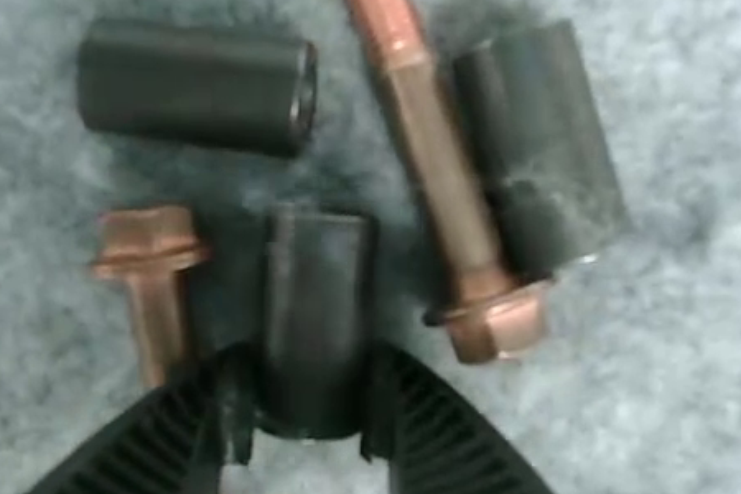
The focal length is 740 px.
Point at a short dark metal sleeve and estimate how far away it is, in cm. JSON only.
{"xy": [213, 88], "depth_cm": 10.6}
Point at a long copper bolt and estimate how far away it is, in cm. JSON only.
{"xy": [494, 320], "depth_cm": 10.4}
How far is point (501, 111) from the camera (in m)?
0.10
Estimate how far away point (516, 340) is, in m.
0.10
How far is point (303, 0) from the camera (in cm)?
11.8
